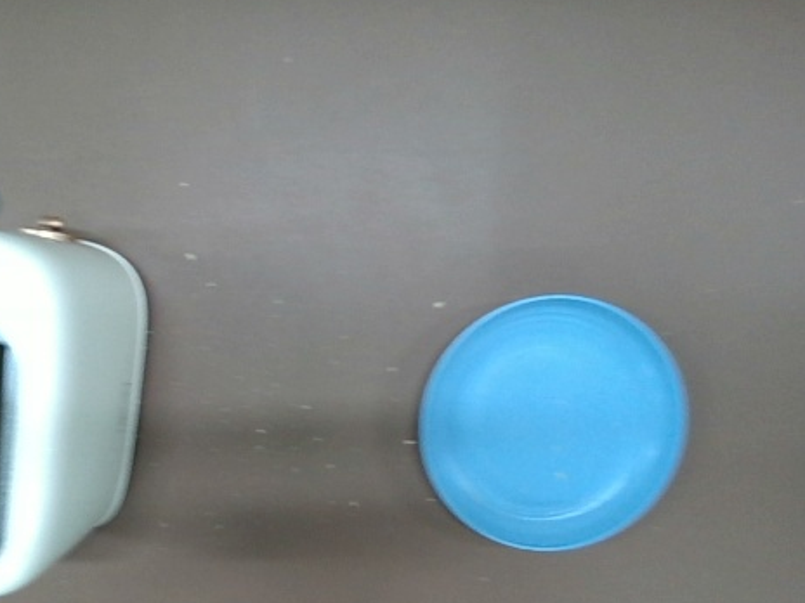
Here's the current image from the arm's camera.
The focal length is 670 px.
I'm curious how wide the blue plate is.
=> 7.9 inches
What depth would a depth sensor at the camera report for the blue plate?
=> 20.6 inches
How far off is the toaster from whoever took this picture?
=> 14.8 inches
